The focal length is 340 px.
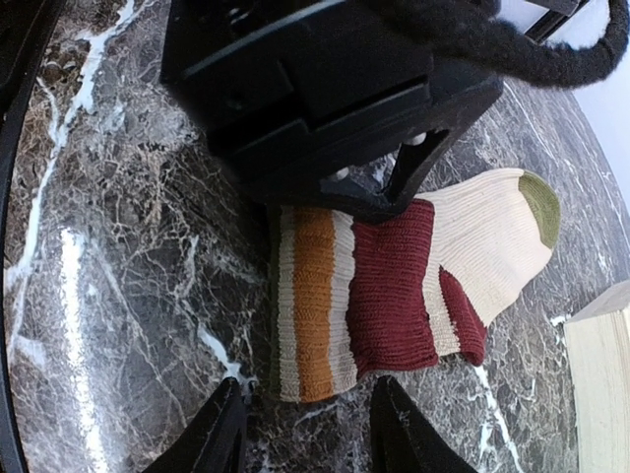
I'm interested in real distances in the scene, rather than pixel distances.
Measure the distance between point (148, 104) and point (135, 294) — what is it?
0.281 ft

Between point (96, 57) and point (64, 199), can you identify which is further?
point (96, 57)

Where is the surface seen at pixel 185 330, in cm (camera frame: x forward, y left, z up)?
(11.2, 4.3, -3.3)

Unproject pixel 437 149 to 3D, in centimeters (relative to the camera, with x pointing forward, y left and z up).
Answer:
(9.1, -3.8, 2.5)

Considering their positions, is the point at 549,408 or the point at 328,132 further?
the point at 549,408

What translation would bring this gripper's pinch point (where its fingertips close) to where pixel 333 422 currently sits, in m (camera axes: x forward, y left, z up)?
(0.025, -0.010, -0.021)

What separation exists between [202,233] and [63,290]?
2.30 inches

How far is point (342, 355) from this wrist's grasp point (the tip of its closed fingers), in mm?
28

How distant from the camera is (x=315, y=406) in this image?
119 millimetres

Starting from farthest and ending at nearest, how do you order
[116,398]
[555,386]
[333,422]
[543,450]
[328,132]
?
[555,386]
[543,450]
[333,422]
[116,398]
[328,132]

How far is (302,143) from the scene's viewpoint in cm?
6.3

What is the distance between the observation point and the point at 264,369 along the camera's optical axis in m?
0.12

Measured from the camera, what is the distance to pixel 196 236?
12.5cm

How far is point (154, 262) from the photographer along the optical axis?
11.6 cm

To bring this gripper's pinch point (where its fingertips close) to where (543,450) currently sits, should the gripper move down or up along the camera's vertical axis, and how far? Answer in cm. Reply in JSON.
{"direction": "down", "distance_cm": 9.0}

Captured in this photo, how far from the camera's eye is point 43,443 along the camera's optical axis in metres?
0.08

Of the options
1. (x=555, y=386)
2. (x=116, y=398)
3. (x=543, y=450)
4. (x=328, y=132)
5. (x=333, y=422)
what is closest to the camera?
(x=328, y=132)

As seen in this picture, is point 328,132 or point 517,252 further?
point 517,252

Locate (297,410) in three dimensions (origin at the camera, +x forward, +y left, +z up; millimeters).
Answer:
(116, 3, -66)

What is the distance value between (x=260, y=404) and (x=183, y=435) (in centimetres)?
5.2

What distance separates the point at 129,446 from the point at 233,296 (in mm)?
69

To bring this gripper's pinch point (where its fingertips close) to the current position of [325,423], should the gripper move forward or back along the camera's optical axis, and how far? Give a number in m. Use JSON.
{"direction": "forward", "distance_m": 0.024}

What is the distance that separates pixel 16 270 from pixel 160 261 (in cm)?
5.9

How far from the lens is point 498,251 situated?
181 mm

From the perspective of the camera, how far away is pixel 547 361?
0.18m

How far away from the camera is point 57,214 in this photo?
106 mm

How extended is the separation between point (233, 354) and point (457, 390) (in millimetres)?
111
